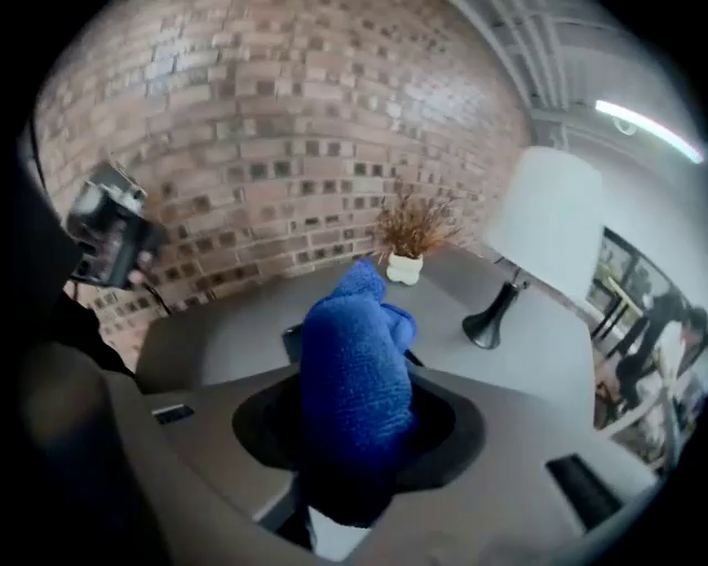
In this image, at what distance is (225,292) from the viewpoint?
486 mm

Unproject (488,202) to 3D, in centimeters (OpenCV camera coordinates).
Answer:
(113.7, -66.2, 112.3)

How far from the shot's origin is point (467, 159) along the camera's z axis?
29.64 inches

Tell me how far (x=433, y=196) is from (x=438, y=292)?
1.945ft

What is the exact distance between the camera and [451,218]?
0.941 metres

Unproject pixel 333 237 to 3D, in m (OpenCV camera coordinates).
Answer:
(-0.082, -0.161, 0.609)

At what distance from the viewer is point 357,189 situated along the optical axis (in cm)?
55.7

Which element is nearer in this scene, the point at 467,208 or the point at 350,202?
the point at 350,202

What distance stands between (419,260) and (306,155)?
44.8cm

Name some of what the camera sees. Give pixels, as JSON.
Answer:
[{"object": "cloth", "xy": [355, 365]}]

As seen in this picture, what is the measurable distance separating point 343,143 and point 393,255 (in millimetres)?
402

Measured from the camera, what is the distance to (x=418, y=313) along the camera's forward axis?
0.370 m

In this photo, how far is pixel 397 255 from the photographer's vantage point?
1.420 feet

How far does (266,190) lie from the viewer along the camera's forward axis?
1.361ft

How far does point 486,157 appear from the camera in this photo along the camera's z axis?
83.4cm

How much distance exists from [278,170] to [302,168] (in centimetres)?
7.3

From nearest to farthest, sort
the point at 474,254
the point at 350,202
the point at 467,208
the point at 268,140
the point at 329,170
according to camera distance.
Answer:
1. the point at 268,140
2. the point at 329,170
3. the point at 350,202
4. the point at 474,254
5. the point at 467,208

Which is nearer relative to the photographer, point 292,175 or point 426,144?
point 292,175
